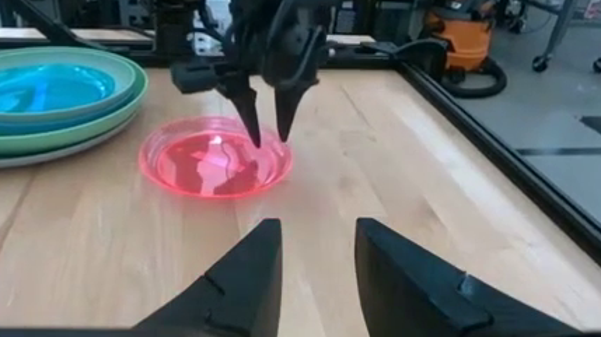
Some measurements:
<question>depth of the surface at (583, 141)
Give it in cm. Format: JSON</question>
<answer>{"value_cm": 261.6}</answer>
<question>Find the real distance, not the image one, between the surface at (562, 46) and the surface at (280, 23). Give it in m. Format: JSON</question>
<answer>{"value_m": 4.517}</answer>
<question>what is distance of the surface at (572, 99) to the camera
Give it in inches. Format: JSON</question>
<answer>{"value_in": 123.2}</answer>
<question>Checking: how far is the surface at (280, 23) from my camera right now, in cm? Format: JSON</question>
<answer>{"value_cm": 36.0}</answer>
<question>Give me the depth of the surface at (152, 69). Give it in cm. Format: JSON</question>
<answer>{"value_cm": 66.5}</answer>
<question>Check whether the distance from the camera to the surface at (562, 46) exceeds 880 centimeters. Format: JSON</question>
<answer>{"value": false}</answer>
